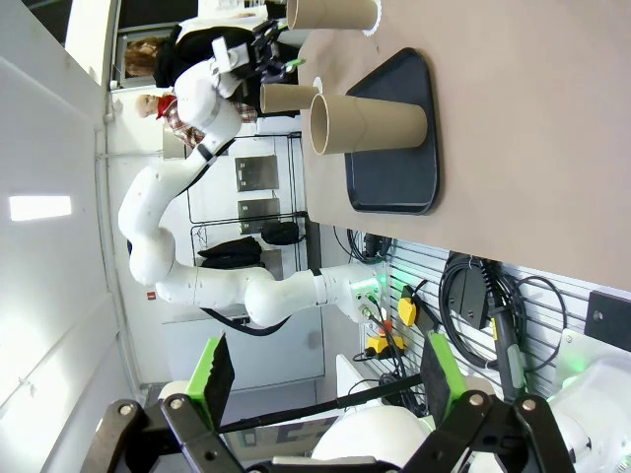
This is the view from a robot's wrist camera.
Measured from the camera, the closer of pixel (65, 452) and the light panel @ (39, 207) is pixel (65, 452).
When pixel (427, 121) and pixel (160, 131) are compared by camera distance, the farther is pixel (160, 131).
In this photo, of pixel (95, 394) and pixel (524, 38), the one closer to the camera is pixel (524, 38).
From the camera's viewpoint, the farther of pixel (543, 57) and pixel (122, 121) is pixel (122, 121).
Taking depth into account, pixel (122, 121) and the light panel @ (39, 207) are 2.12 meters apart.
